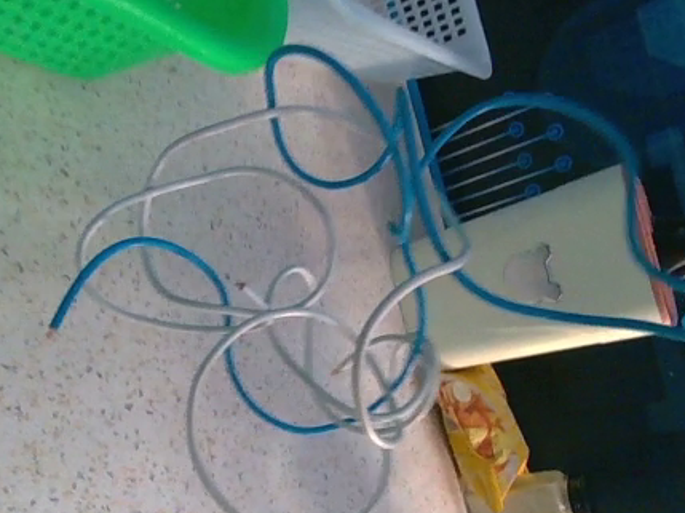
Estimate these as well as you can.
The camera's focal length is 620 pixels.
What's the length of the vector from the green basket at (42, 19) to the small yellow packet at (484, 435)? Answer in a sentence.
That's roughly 0.446 m.
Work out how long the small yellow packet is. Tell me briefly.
Maybe 0.116 m.
